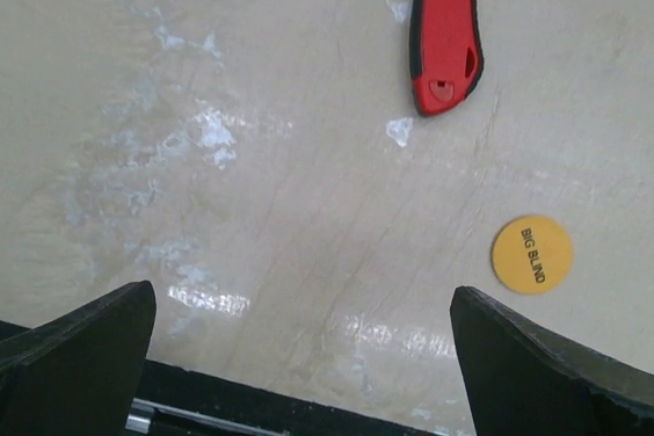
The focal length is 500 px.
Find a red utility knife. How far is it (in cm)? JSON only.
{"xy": [448, 24], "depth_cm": 27.2}
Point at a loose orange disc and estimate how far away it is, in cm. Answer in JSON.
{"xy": [532, 254], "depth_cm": 30.2}
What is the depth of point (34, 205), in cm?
31.1
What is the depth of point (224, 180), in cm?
30.6
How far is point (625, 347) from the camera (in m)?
0.311
